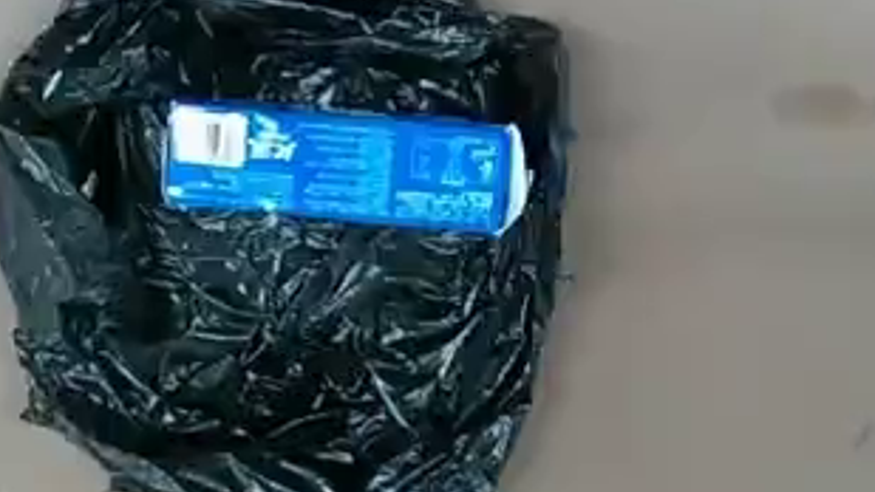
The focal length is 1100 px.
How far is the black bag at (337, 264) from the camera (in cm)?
58.7
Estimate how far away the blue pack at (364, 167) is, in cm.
56.1
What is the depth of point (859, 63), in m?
0.61
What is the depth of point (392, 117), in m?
0.57
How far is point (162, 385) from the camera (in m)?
0.65
